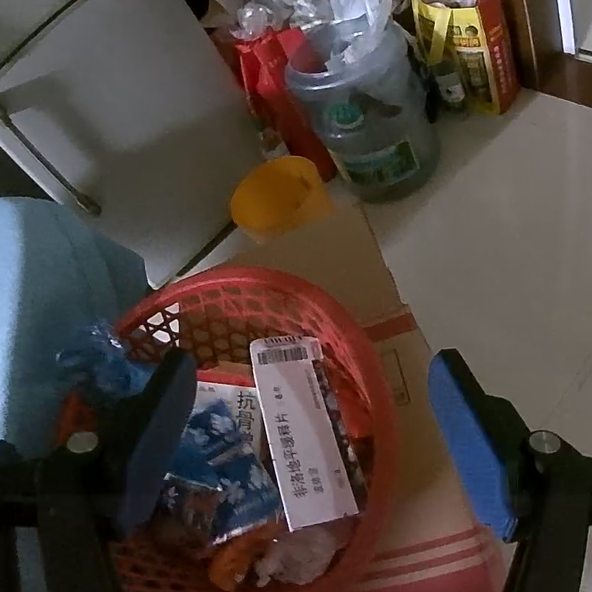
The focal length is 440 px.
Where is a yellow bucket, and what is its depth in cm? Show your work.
Pixel: (276, 199)
Edge pixels: (230, 216), (321, 178)
Span in pixels = √((321 − 230)² + (216 − 178)²) = 99 px
Real span ≈ 19.4 cm
Depth = focal length × real span ÷ span in pixels = 440 × 19.4 ÷ 99 = 86.2 cm
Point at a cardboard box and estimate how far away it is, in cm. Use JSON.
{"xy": [416, 529], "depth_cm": 24.0}
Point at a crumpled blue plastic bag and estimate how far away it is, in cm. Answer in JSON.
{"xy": [100, 364], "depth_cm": 28.0}
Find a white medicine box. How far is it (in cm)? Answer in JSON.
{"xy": [308, 443], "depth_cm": 22.9}
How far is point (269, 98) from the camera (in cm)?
101.6
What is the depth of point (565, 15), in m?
0.97
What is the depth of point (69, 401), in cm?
27.1
